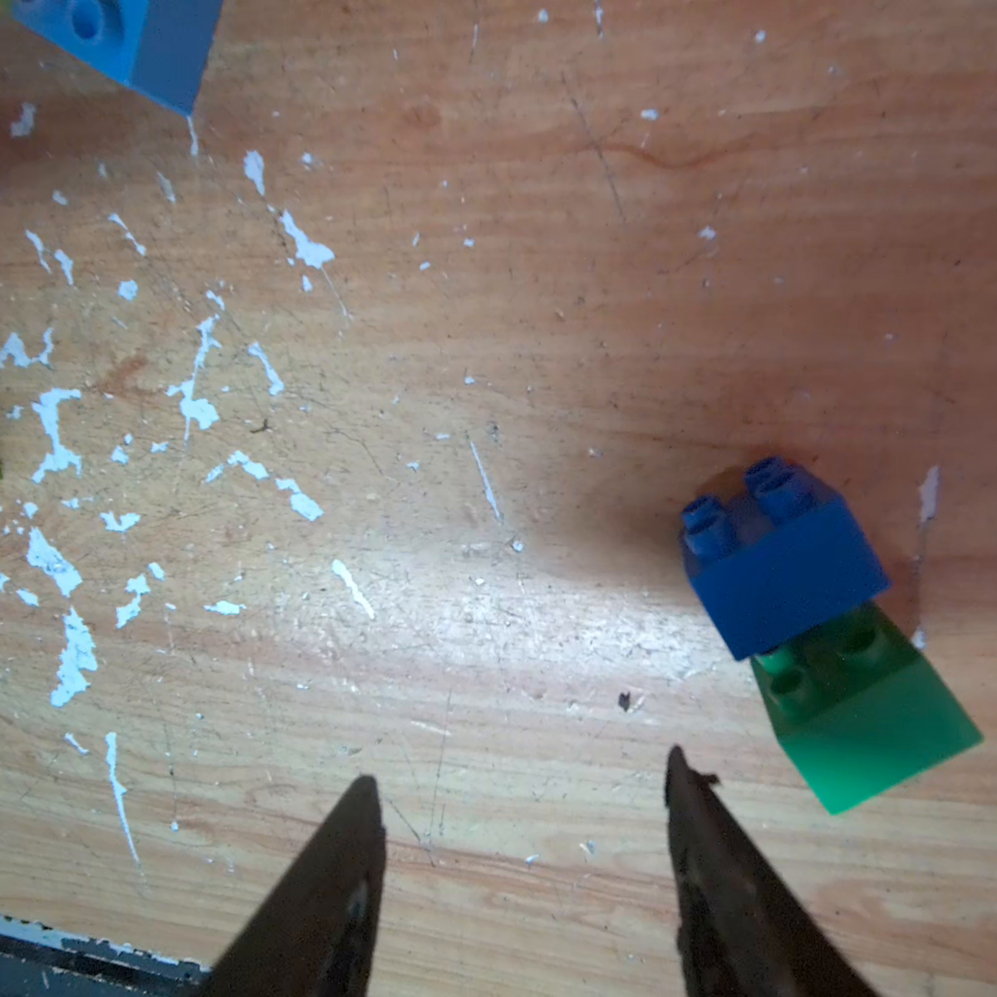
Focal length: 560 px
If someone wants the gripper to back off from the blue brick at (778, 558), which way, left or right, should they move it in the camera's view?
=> left
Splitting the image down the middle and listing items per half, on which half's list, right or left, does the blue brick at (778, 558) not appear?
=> left
